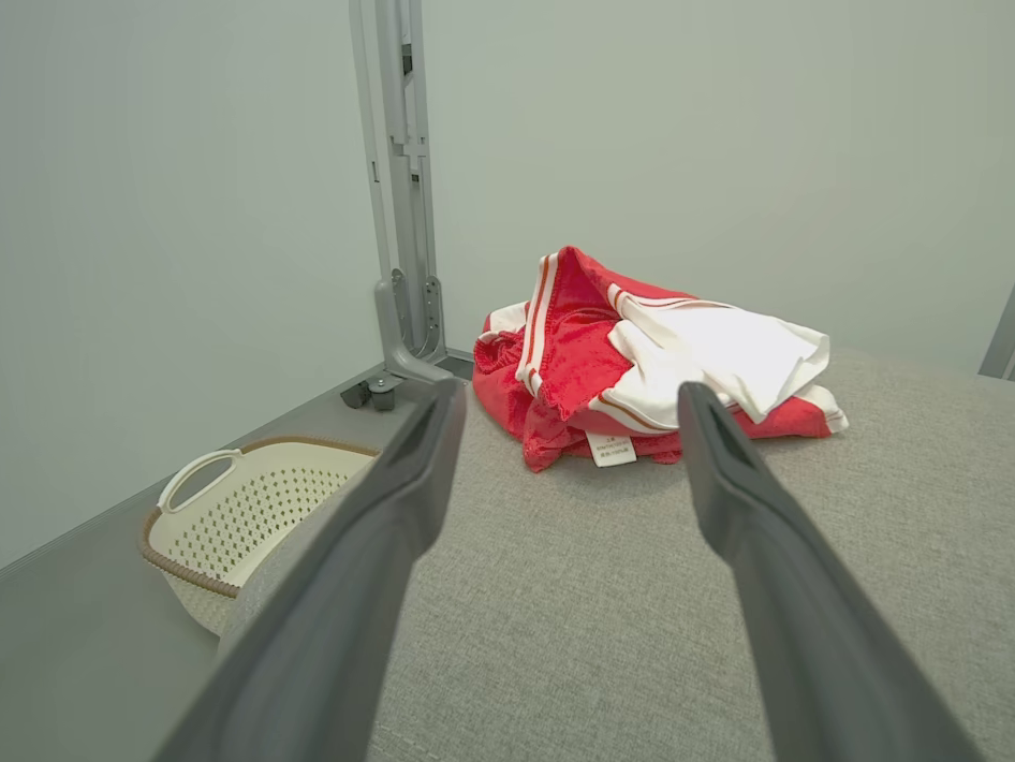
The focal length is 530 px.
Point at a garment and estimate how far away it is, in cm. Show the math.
Pixel: (590, 352)
Opposite edges: (475, 363), (829, 343)
Span in the image = sqrt((829 - 475)^2 + (363 - 343)^2) = 355 px
Physical span ≈ 27.1 cm
Depth = focal length * physical span / span in the image = 530 * 27.1 / 355 = 40.5 cm
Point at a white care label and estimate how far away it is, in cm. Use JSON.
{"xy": [614, 452], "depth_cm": 31.6}
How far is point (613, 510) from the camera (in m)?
0.31
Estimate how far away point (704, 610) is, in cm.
25.3
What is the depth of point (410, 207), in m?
1.04
